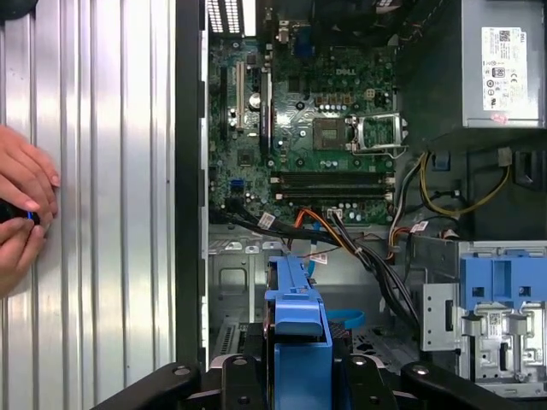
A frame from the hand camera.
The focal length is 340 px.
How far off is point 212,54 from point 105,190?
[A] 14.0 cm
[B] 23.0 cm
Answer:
B
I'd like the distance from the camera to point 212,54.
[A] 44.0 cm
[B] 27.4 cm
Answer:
A
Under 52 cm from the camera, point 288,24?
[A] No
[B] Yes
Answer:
B
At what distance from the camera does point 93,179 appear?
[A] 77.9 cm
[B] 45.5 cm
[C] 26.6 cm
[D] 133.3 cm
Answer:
B
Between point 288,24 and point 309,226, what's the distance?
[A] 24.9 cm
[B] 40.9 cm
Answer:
A
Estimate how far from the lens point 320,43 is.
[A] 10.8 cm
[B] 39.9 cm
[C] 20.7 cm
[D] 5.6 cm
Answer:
B
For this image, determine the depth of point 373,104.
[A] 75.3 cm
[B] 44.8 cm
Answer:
B
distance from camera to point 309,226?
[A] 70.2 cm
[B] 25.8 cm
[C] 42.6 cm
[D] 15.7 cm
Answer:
C
